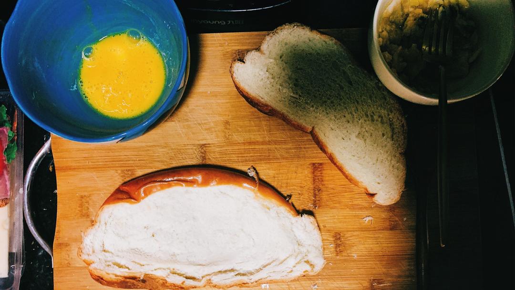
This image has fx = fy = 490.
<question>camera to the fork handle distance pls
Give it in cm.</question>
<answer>37.2 cm</answer>
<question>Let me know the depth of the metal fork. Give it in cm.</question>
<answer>37.2 cm</answer>
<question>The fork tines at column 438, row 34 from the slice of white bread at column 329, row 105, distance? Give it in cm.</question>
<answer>10.2 cm</answer>
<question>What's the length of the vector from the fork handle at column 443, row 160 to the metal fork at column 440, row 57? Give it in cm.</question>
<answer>7.8 cm</answer>
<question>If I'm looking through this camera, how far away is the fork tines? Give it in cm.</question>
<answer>37.3 cm</answer>
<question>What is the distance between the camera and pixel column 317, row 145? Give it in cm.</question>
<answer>41.9 cm</answer>
